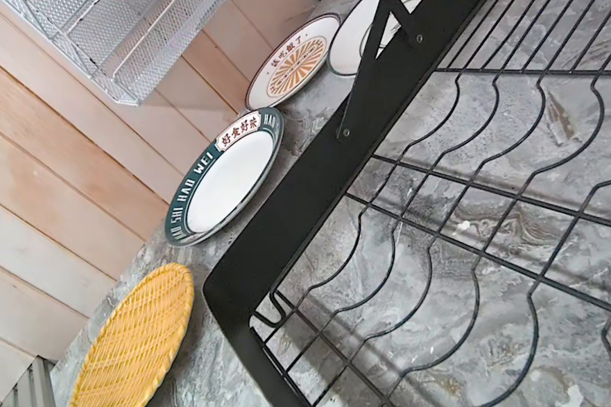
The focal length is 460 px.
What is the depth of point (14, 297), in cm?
65.9
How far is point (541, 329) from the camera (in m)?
0.23
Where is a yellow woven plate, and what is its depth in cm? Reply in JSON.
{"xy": [134, 351], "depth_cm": 48.0}
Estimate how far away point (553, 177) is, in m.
0.28
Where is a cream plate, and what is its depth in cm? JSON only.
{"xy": [295, 59], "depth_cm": 70.1}
